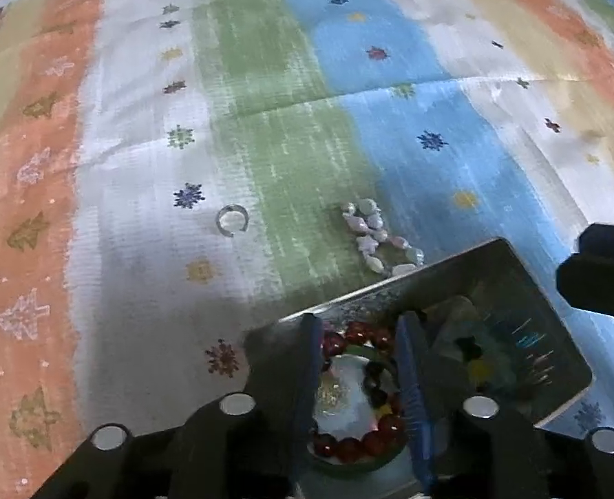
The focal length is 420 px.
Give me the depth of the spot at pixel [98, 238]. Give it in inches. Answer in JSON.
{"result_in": 10.6}
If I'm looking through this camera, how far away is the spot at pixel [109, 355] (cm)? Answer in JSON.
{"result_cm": 22.8}
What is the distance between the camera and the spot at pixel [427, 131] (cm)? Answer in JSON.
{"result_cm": 32.7}
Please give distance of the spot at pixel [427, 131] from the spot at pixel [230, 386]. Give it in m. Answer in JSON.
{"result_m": 0.245}
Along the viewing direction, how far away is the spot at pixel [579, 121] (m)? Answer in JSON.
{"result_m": 0.347}
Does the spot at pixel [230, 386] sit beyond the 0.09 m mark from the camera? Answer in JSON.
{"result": true}
